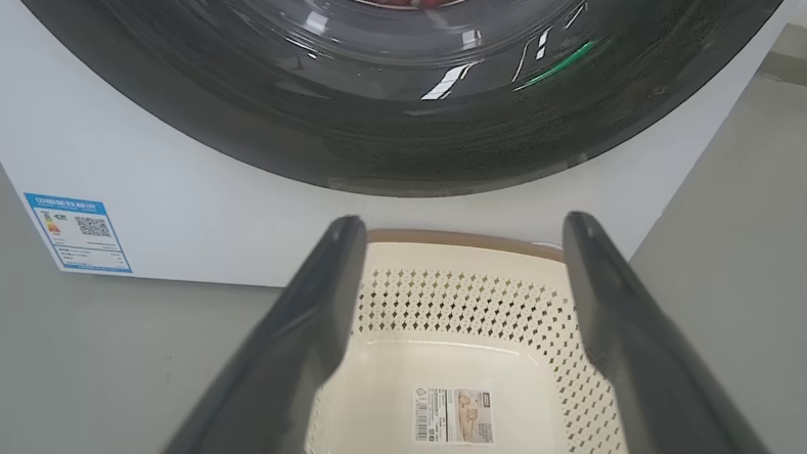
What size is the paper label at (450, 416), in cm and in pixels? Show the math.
Physical size ~ 8.2 cm
Edges: (414, 416), (492, 416)
Apparent size = 492 - 414 = 78 px
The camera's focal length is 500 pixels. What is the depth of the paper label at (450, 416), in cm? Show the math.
Depth = focal length * physical size / apparent size = 500 * 8.2 / 78 = 52.6 cm
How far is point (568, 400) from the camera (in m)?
0.537
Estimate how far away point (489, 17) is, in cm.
38.4
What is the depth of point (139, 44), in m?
0.316
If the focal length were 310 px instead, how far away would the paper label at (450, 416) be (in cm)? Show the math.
Depth = focal length * physical size / apparent size = 310 * 8.2 / 78 = 32.6 cm
